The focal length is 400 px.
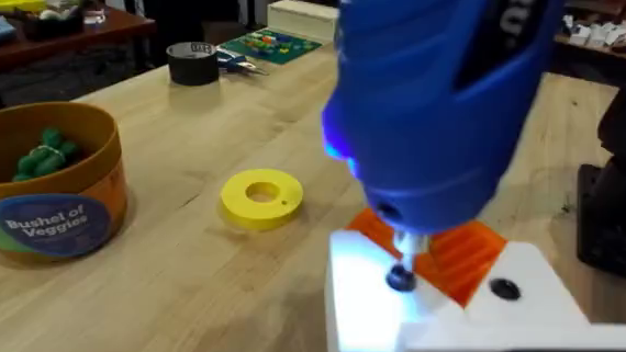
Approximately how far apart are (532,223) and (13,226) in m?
0.492

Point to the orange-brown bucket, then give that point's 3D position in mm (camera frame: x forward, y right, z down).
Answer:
(41, 194), at (301, -205, 14)

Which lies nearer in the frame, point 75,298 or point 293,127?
point 75,298

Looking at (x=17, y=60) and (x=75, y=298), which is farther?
(x=17, y=60)

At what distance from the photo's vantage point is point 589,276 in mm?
381

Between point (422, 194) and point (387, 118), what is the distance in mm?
26

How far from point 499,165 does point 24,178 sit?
1.167 feet

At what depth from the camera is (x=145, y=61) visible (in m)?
2.226

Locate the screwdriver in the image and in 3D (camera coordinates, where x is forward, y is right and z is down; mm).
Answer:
(447, 102), at (95, 32, -17)

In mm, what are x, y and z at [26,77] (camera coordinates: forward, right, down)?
(2814, -2009, -694)

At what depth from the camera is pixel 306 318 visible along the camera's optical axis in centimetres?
32.4

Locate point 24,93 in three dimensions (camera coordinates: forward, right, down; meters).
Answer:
(2.601, -1.872, -0.534)

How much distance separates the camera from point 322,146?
1.795ft

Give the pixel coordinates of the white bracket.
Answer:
(436,314)

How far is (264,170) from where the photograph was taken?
1.526 ft

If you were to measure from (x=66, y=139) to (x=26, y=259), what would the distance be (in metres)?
0.123

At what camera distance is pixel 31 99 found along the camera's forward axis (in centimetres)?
254.9

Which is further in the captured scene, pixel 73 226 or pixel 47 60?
pixel 47 60

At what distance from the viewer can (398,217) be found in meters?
0.128

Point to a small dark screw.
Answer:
[400,276]

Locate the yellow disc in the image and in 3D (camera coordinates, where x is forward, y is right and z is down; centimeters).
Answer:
(263, 195), at (44.7, -5.6, 2.2)

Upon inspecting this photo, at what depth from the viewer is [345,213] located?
435 millimetres
